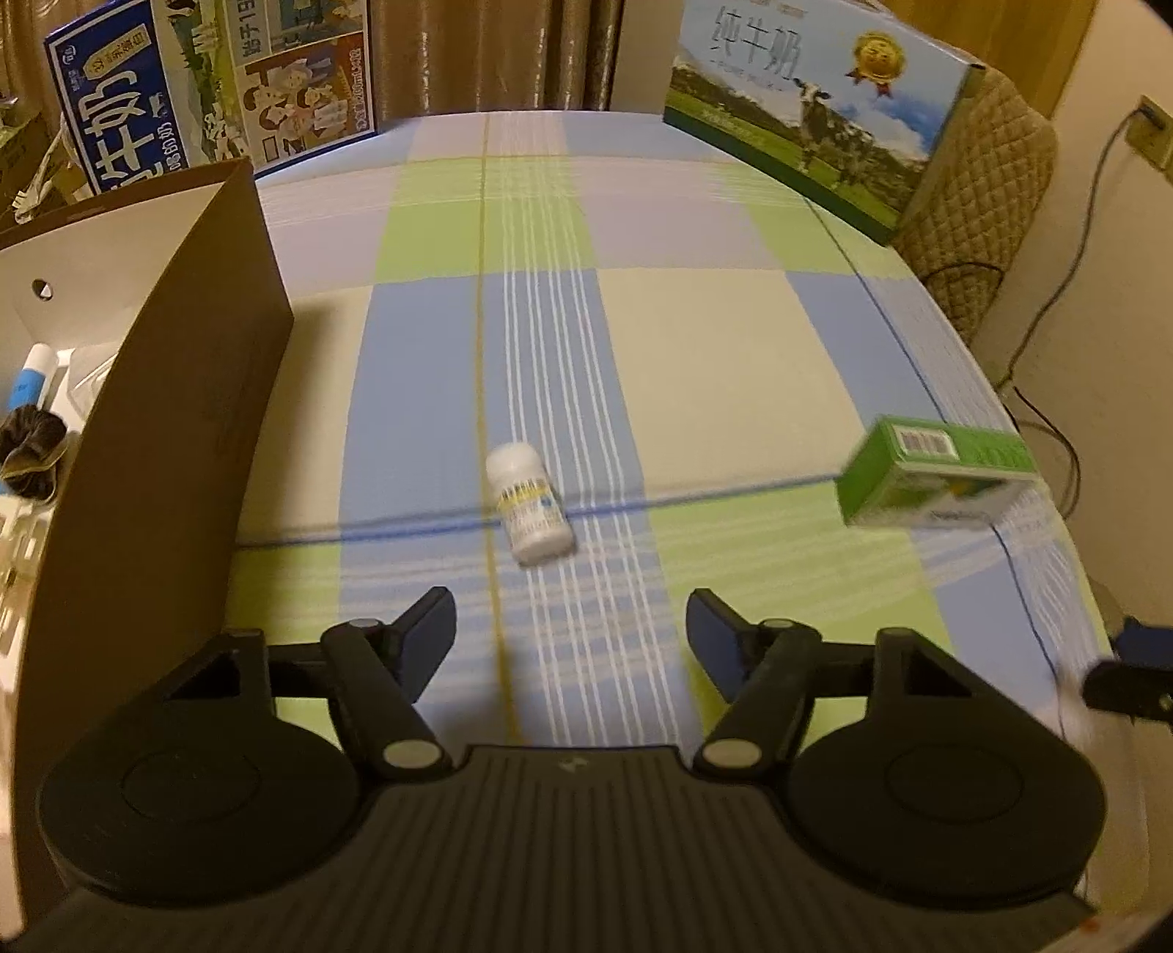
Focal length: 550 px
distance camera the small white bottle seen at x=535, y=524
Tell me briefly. It's about 22.0 centimetres away.
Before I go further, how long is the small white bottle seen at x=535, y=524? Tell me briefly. My estimate is 5.2 centimetres.
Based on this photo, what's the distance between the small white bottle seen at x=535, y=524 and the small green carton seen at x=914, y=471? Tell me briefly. It's about 17.5 centimetres.
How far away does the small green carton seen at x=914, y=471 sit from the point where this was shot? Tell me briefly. The camera is 21.8 centimetres from the small green carton seen at x=914, y=471.
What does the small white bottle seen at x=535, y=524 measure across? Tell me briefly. Around 2.4 centimetres, I'd say.
